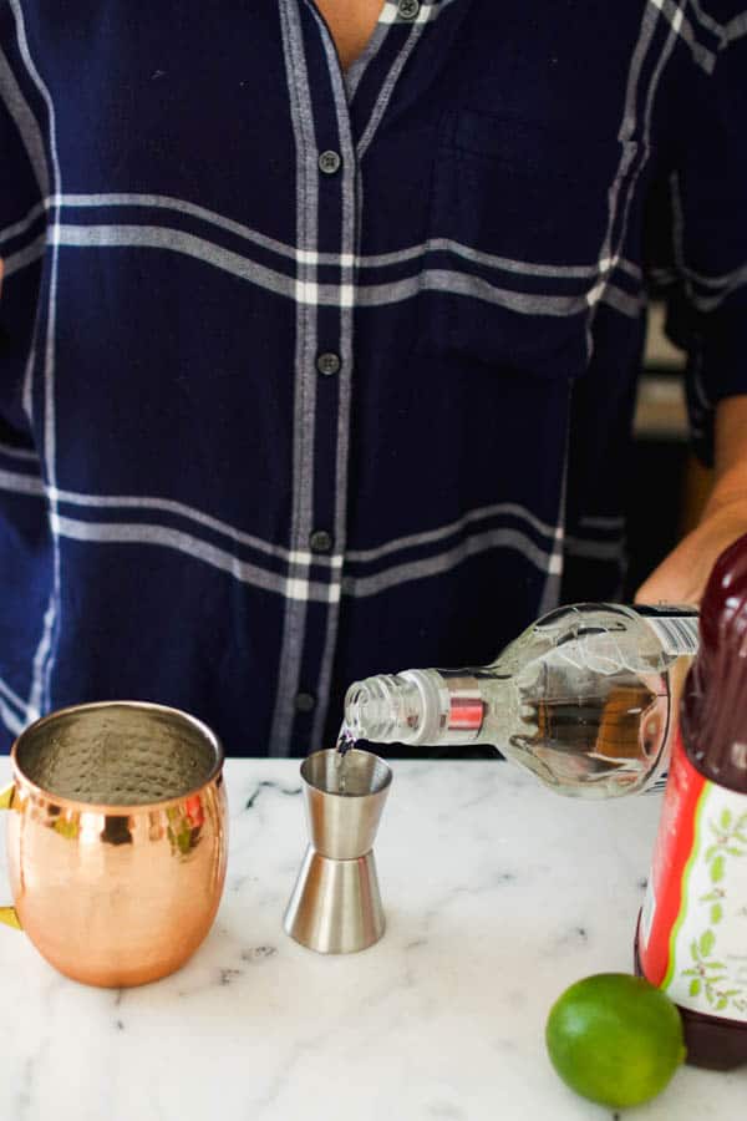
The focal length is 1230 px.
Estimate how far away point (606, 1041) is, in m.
0.594
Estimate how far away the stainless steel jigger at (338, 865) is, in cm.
70.9
